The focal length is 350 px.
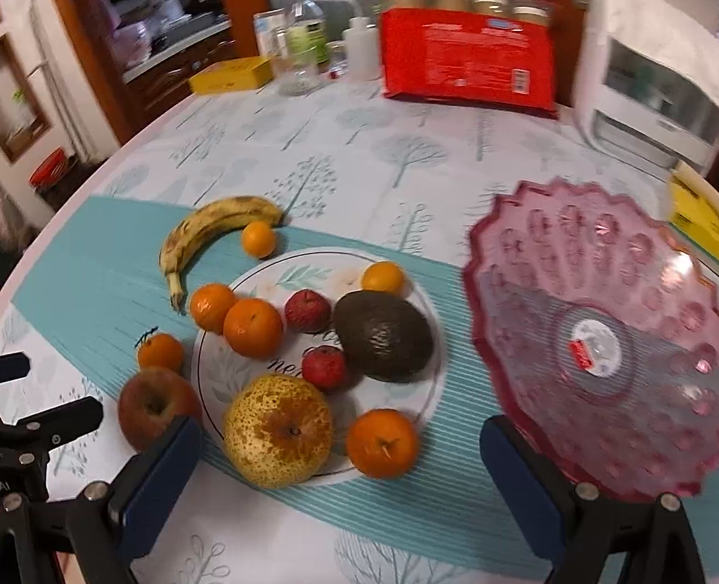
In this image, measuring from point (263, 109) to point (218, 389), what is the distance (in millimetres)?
485

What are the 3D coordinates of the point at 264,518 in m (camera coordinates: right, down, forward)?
(-0.062, 0.151, 0.187)

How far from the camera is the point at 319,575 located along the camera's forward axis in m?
0.164

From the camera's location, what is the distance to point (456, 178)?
372mm

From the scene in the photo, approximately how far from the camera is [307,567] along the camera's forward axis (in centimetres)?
16.7

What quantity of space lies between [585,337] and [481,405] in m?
0.115

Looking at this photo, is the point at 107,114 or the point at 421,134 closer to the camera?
the point at 421,134

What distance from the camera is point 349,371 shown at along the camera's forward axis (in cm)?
24.7

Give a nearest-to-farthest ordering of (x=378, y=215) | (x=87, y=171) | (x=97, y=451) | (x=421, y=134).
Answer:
(x=97, y=451)
(x=378, y=215)
(x=421, y=134)
(x=87, y=171)

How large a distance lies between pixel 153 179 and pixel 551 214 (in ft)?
1.673

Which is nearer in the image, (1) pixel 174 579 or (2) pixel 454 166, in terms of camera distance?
(1) pixel 174 579

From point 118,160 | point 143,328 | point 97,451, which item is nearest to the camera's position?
point 97,451

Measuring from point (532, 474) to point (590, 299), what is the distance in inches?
10.15

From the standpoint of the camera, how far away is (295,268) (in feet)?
1.005

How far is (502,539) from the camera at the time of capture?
17.0 cm

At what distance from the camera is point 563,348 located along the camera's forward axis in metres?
0.244

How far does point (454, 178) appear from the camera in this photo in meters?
0.371

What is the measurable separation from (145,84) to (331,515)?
164.7 centimetres

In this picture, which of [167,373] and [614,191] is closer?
[167,373]

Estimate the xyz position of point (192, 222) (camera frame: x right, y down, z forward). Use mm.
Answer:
(-168, -73, 315)

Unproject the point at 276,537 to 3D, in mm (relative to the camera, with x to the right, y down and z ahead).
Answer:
(-53, 161, 180)

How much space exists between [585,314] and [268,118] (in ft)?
1.686

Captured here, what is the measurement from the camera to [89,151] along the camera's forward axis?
1.143m
